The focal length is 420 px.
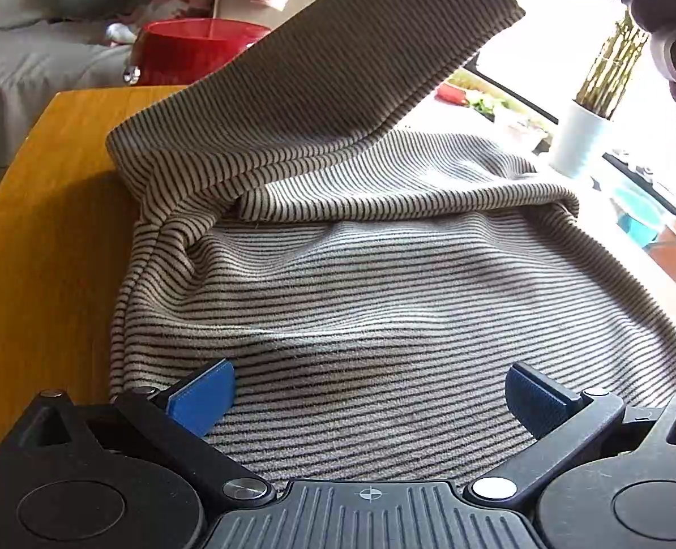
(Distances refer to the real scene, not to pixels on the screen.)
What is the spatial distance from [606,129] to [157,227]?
201.6 cm

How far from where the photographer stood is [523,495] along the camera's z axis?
0.058 metres

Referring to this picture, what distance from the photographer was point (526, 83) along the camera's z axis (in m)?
2.434

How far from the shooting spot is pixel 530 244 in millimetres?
279

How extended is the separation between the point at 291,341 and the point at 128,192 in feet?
0.525

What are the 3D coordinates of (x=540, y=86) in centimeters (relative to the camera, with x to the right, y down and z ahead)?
(130.1, -122.4, 233.2)

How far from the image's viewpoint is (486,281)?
0.751ft

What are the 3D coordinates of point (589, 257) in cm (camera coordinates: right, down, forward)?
(18.2, -1.2, 27.1)

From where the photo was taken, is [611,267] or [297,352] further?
[611,267]

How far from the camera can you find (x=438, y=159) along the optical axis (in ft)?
1.009

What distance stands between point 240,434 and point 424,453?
0.069m

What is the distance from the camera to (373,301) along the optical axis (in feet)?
0.652

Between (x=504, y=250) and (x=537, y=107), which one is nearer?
(x=504, y=250)

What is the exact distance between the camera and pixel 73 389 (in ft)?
0.460

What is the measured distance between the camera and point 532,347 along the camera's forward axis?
0.199 m

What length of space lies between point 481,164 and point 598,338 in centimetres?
17.2

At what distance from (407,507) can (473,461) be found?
110 mm

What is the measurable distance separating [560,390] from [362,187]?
181 mm

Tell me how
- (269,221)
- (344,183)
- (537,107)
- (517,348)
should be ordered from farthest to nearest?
(537,107) → (344,183) → (269,221) → (517,348)

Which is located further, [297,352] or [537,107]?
[537,107]

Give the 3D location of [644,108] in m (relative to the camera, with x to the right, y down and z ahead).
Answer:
(1.578, -0.862, 1.658)

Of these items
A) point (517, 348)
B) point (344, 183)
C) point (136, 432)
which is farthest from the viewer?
point (344, 183)

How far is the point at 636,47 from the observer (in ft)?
4.546
